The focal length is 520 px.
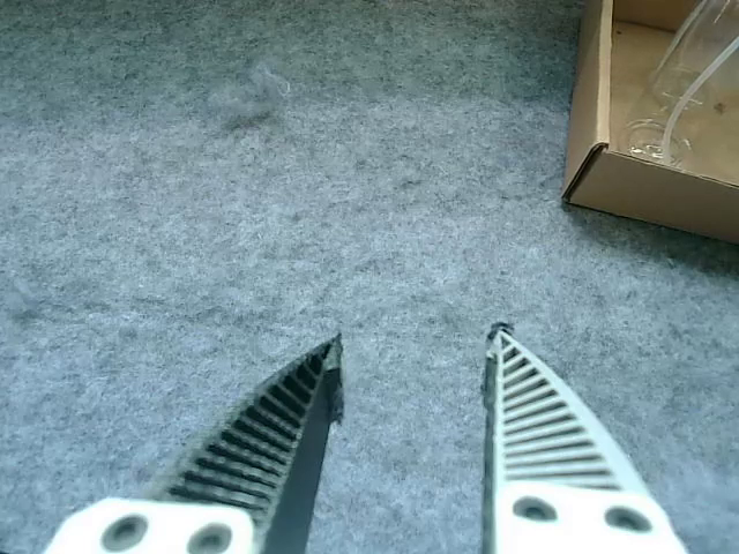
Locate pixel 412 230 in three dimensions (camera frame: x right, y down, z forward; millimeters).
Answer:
(21, -23, 249)

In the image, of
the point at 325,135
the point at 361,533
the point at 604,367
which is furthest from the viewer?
the point at 325,135

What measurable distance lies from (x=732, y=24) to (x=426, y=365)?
259 mm

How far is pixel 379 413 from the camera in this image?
0.208 m

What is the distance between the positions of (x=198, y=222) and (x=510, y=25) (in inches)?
8.81

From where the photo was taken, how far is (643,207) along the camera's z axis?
0.800ft

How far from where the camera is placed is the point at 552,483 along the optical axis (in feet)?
0.262

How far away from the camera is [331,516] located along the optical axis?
190 millimetres

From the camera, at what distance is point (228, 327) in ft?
0.732

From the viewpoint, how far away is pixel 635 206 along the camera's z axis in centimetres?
24.4

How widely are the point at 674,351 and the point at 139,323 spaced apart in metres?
0.229

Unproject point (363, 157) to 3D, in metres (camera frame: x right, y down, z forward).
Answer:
(-0.003, -0.062, 0.269)

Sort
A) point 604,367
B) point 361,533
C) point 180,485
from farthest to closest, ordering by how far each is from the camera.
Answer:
1. point 604,367
2. point 361,533
3. point 180,485

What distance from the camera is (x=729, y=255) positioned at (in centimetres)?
24.7

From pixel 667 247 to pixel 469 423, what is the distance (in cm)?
13.1

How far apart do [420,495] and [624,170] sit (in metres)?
0.160

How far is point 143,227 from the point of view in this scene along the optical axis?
0.245 m

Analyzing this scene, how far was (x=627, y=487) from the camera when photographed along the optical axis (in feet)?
0.254

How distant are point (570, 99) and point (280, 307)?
0.200 m

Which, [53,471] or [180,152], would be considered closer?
[53,471]

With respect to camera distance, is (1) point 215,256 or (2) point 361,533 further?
(1) point 215,256

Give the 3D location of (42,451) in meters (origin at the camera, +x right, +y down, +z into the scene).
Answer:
(-0.123, 0.066, 0.198)

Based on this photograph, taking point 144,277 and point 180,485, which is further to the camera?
point 144,277
